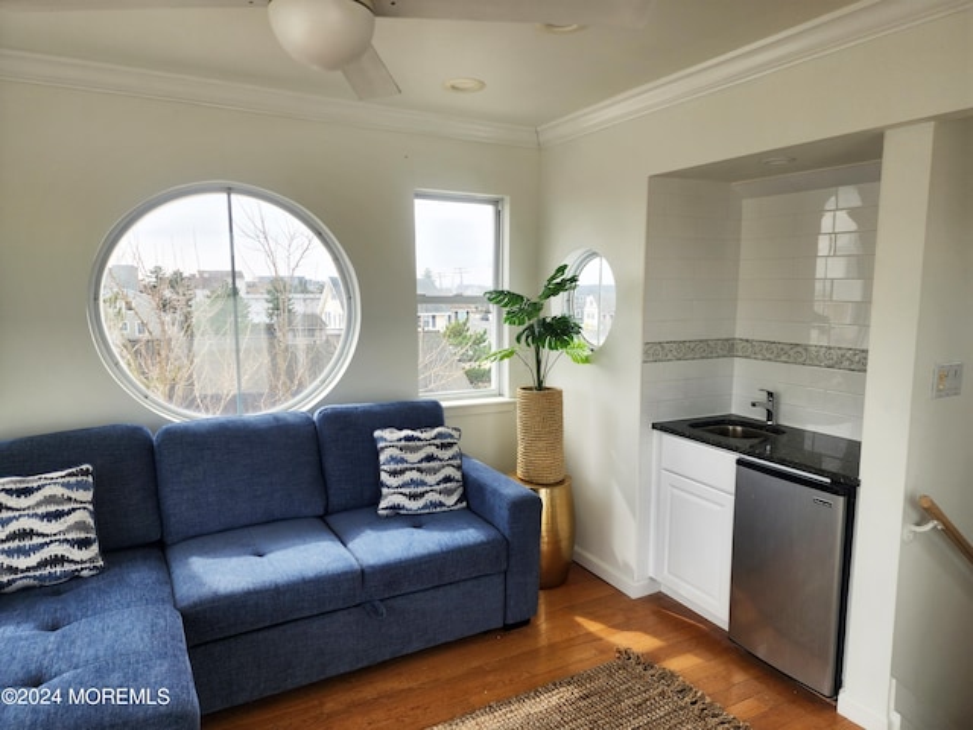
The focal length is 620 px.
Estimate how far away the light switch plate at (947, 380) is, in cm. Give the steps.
Edge pixels: (947, 363), (947, 397)
True size ~ 12.1 cm
Size in pixels = 397 - 363 = 34 px
Distance from the camera = focal length * true size / size in pixels = 620 * 12.1 / 34 = 220.6 cm
